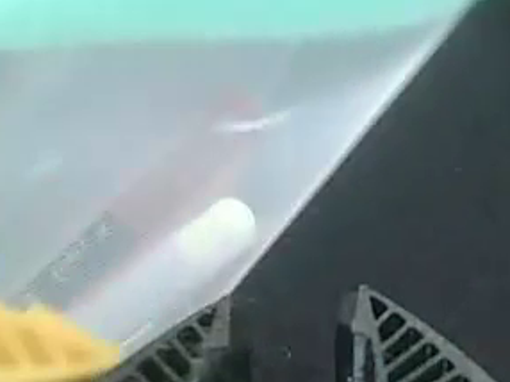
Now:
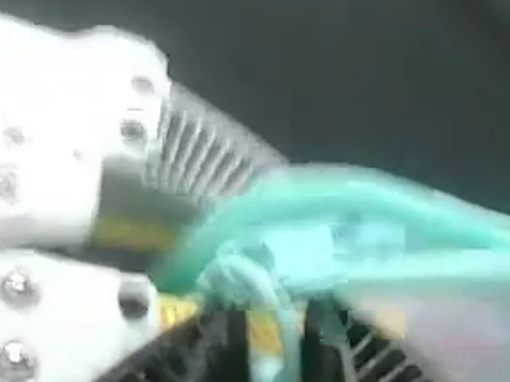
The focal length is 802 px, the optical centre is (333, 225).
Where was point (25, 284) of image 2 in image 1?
out of view
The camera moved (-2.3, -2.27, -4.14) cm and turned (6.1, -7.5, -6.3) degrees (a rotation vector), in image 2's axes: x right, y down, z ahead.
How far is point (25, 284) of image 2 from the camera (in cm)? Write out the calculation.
Match in image 1: out of view, so can't triangulate
Estimated depth ≈ 10.6 cm
